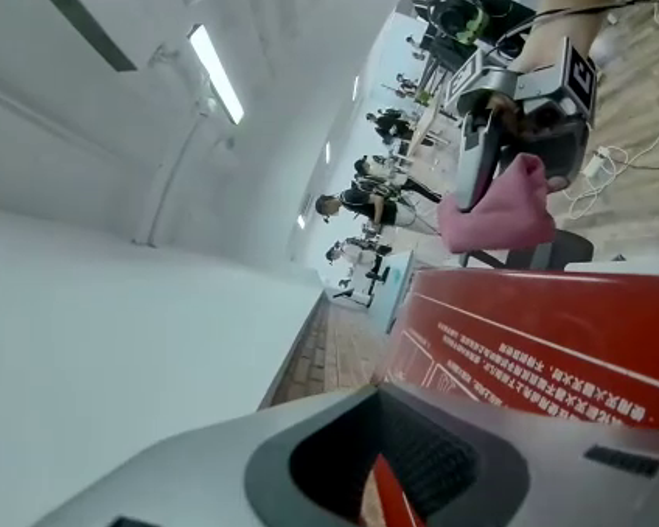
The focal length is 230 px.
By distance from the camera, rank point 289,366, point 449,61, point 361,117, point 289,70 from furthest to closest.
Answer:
point 361,117 > point 289,70 > point 449,61 > point 289,366

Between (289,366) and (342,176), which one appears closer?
(289,366)

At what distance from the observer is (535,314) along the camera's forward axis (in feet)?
0.269

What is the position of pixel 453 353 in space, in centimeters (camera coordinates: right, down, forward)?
(7.9, 6.0, 13.4)

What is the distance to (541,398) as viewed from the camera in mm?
61

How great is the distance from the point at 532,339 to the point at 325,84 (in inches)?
157.57

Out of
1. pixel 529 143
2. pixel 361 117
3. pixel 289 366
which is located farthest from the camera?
pixel 361 117

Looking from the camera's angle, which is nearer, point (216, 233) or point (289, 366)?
point (289, 366)

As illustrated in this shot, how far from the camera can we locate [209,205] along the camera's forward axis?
8.766ft

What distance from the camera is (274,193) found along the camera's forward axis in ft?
10.890

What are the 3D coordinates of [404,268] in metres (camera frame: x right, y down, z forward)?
(0.741, 0.046, 2.245)

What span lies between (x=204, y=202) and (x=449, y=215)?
2.854 metres

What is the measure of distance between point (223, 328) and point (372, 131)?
4.331 metres

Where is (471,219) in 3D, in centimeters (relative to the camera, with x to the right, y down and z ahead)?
(12.8, -4.1, 18.8)

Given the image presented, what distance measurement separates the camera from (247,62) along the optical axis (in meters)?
2.146

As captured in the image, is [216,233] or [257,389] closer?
[257,389]

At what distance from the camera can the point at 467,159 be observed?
19.5 centimetres

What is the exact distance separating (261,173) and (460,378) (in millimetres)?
3413

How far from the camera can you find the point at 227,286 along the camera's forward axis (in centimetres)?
128.5

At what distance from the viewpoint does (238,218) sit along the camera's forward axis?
313.3 centimetres

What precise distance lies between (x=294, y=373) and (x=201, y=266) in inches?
47.69

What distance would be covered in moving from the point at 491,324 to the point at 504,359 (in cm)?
2.5

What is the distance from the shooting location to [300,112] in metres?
3.069
